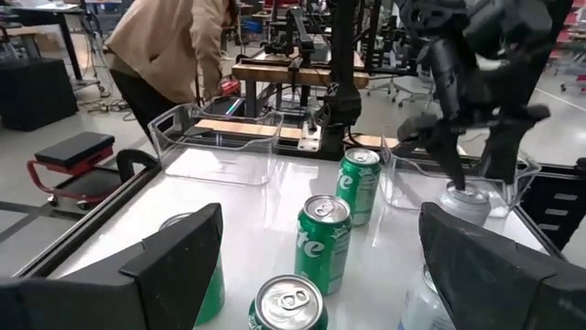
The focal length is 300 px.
[request] Let me know the depth of the green cans at (x=322, y=240). Measure in centimeters.
[reply] Approximately 33.4 centimeters.
[request] Let me know the depth of the point at (x=25, y=117). Measure in centimeters.
[reply] Approximately 301.0 centimeters.
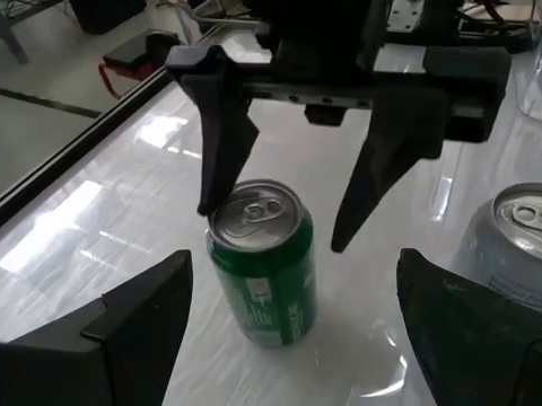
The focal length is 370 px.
[request] Let me know the depth of the green can at (x=263, y=274). Measure in centimeters.
[reply] Approximately 19.9 centimeters.
[request] Let me know the depth of the silver-grey can at (x=541, y=250). Measure in centimeters.
[reply] Approximately 17.5 centimeters.
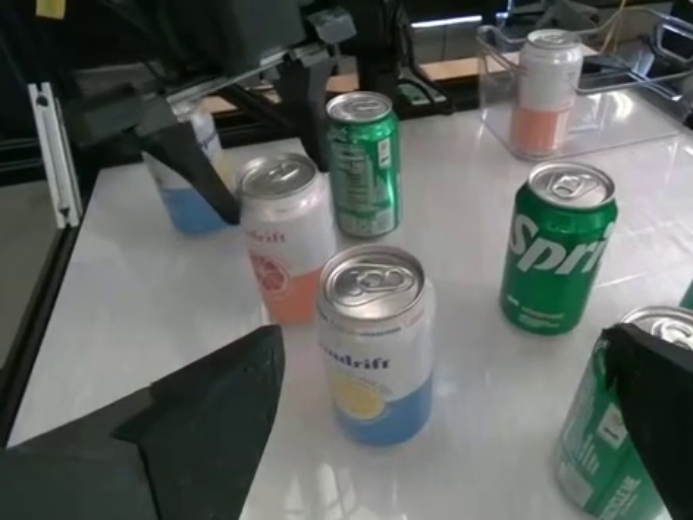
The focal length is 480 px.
[request] Let me know the depth of the blue-and-white can at (x=372, y=342). Measure in centimeters.
[reply] Approximately 23.0 centimeters.
[request] Let me know the depth of the point at (x=427, y=397). Measure in centimeters.
[reply] Approximately 29.0 centimeters.
